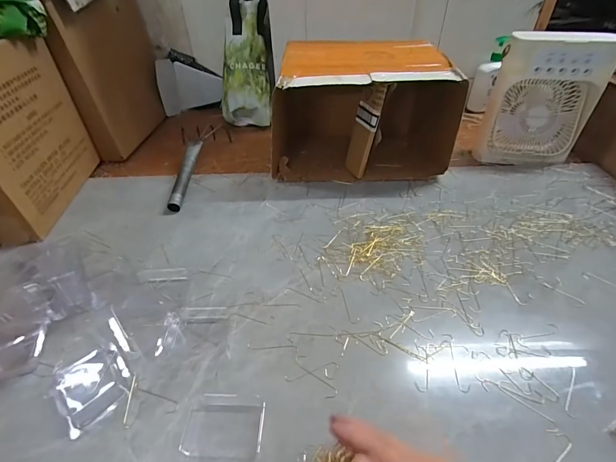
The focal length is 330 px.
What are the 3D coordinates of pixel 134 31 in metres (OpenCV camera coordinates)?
(-0.435, -0.499, 0.835)

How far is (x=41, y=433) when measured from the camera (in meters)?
0.354

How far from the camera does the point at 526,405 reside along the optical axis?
365 millimetres

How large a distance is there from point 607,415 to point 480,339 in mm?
136

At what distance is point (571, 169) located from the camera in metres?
0.729

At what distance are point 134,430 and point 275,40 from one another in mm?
839

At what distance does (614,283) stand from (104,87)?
1.018 metres

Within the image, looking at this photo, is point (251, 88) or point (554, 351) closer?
point (554, 351)

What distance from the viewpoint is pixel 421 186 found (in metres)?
0.681

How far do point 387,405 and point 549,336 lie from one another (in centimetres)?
23.7

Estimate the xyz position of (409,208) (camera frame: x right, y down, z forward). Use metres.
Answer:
(0.191, -0.042, 0.629)

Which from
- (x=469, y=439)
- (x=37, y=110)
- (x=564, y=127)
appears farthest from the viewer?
(x=564, y=127)

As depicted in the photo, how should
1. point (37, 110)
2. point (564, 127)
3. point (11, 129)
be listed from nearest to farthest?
point (11, 129)
point (37, 110)
point (564, 127)

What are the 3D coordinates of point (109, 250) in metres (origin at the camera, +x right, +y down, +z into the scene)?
(-0.335, 0.033, 0.564)

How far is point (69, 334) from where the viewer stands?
1.442ft

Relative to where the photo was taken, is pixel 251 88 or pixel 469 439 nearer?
pixel 469 439

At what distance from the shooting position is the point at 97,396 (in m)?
0.378

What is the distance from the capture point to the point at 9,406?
0.375 metres

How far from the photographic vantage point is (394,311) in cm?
45.6

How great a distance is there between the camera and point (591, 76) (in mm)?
644

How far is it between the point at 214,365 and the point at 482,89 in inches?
40.65

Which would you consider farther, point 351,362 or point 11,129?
point 11,129

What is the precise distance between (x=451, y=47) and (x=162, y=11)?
81.3 centimetres
